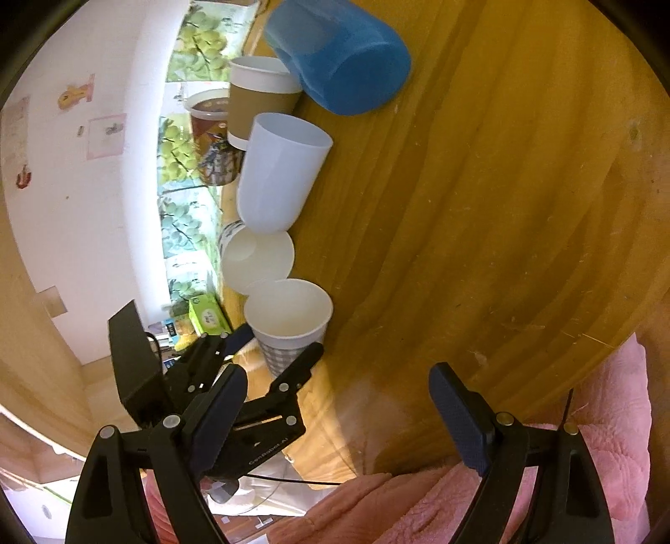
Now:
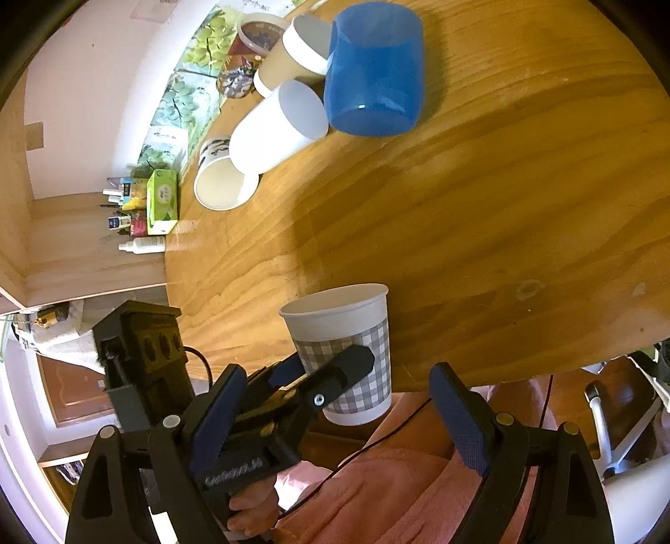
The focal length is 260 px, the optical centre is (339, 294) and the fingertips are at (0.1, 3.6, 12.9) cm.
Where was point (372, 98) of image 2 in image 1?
[343, 57]
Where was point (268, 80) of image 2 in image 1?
[241, 129]
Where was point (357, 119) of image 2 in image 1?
[345, 85]
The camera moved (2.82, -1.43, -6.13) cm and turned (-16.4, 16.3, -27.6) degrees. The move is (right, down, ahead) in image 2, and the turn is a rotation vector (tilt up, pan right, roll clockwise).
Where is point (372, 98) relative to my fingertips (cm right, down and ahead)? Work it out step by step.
In image 1: (343, 57)
Lens distortion: too large to triangulate
Depth ~ 11.2 cm
Right of the camera ~ 1.8 cm
Down from the camera ~ -10.8 cm
Offset = (right, down, depth) - fingertips = (1.8, -10.8, 11.2) - (0.1, 3.6, 12.9) = (1.7, -14.4, -1.7) cm
Would closing now pinch that exact spot? no
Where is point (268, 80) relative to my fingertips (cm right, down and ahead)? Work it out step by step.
In image 1: (241, 129)
Lens distortion: too large to triangulate
Depth ~ 16.7 cm
Right of the camera ~ -6.4 cm
Down from the camera ~ -19.4 cm
Offset = (right, down, depth) - fingertips = (-6.4, -19.4, 16.7) - (0.1, 3.6, 12.9) = (-6.5, -23.0, 3.8) cm
Would closing now pinch that exact spot? no
